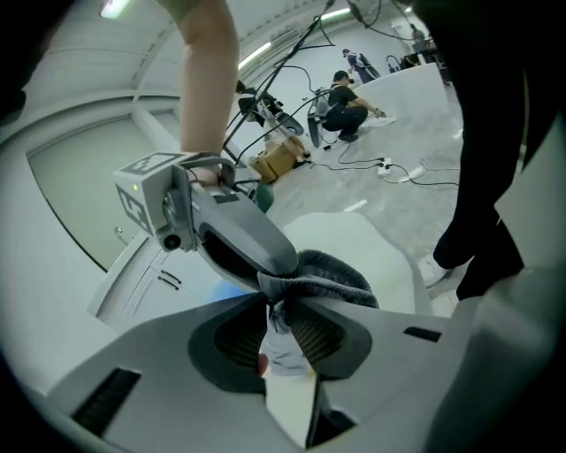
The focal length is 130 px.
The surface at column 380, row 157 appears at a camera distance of 865 mm.
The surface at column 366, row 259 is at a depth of 356 mm.
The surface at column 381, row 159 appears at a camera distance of 850 mm.
